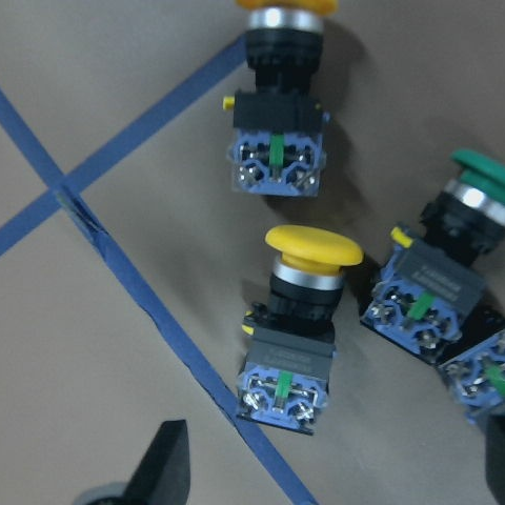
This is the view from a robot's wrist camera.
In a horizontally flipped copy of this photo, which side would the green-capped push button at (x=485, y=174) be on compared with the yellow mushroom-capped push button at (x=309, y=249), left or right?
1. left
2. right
1
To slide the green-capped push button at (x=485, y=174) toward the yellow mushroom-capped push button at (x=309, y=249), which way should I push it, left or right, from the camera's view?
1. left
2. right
1
